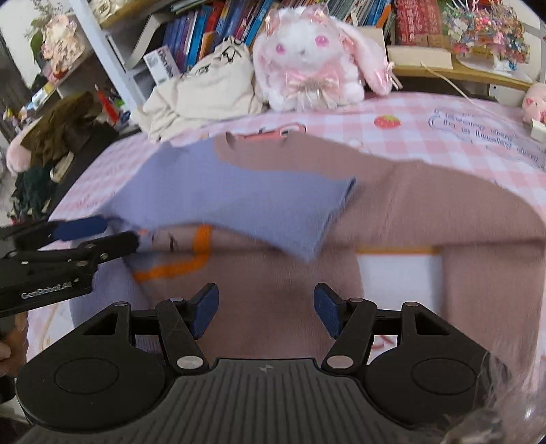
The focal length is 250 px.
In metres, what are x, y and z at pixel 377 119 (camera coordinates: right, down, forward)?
(0.160, -0.152, 0.311)

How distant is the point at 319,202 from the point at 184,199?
7.10 inches

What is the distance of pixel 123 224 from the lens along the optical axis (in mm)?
307

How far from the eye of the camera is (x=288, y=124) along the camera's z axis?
36.6 centimetres

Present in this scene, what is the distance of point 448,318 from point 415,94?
1.223 feet

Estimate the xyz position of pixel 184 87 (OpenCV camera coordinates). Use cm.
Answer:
(-17.1, -30.1, 47.0)

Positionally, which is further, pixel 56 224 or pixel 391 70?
pixel 391 70

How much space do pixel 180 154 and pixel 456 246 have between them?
15.25 inches

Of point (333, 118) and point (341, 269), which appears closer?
point (341, 269)

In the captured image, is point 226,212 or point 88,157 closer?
point 226,212

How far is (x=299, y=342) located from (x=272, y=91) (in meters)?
0.372

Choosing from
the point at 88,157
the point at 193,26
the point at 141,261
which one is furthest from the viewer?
the point at 88,157

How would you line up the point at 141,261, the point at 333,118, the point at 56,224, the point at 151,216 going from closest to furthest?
the point at 56,224 < the point at 141,261 < the point at 151,216 < the point at 333,118

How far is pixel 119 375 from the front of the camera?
0.150ft

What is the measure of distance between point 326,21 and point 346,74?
88 mm

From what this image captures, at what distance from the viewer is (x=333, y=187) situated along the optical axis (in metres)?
0.190

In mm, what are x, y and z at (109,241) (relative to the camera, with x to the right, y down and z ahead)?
(-114, 10, 164)

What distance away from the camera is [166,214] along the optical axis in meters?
0.292

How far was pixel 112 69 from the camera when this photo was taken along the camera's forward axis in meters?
0.455

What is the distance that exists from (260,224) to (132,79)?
0.614m

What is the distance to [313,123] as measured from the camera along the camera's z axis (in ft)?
1.145

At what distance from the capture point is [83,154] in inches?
23.60

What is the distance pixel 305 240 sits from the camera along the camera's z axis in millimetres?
170
